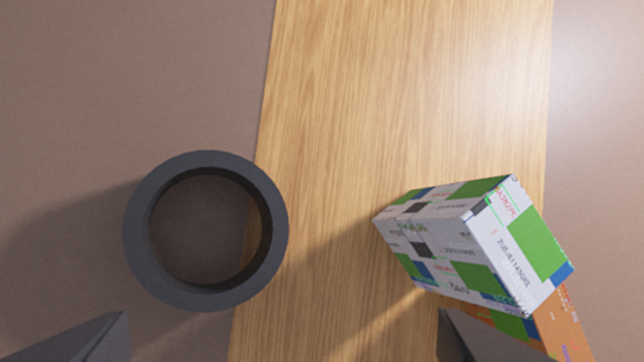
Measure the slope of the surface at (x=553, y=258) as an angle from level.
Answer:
0°.
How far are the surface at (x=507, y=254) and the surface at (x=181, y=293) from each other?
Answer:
18.2 cm.
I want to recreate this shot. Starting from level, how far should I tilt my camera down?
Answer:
73°.
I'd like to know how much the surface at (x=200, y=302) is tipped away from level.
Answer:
0°.
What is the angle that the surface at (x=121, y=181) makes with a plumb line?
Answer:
90°.
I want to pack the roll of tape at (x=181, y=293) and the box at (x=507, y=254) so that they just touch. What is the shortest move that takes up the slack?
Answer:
7.5 cm.
